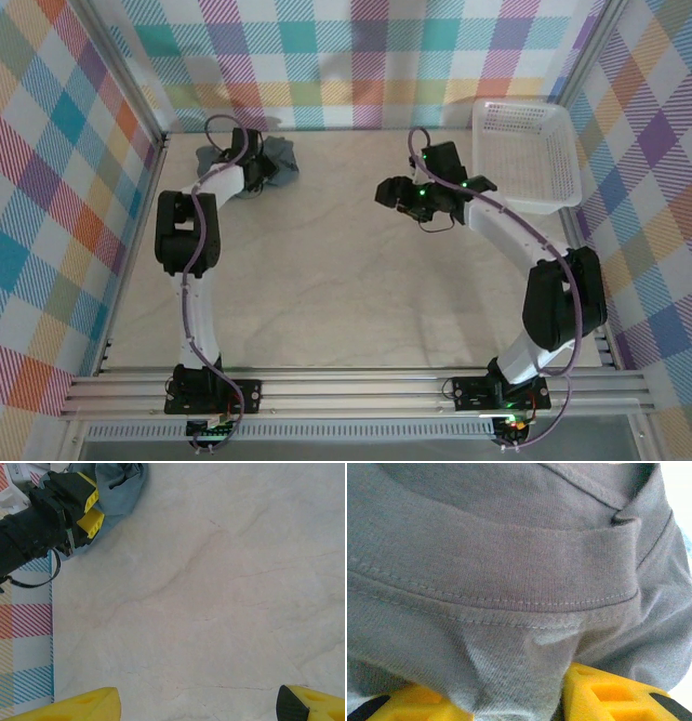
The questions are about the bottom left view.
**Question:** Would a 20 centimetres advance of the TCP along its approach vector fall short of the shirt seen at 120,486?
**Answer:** yes

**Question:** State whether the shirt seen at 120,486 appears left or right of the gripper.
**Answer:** left

